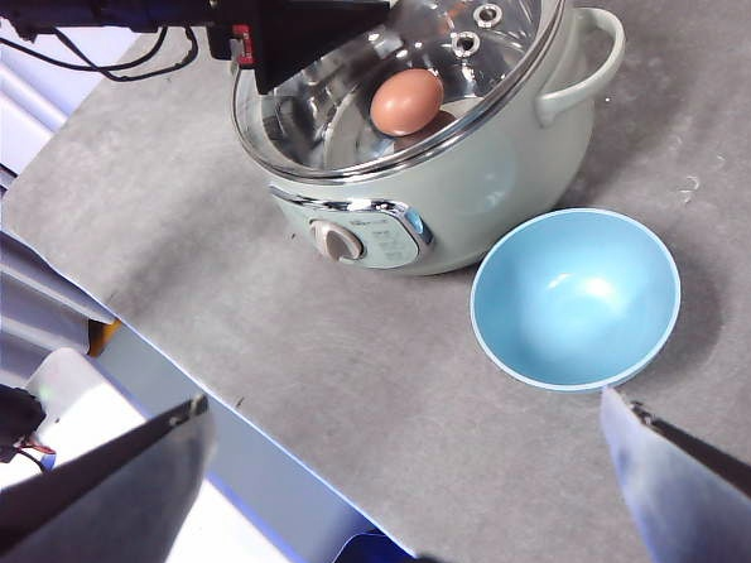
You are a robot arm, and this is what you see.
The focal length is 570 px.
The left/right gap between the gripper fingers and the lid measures 78mm left.
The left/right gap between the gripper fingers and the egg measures 4mm left.
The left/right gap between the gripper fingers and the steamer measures 42mm right.
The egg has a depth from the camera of 418mm.
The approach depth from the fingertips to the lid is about 369mm.
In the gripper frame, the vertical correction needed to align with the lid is 48mm up.
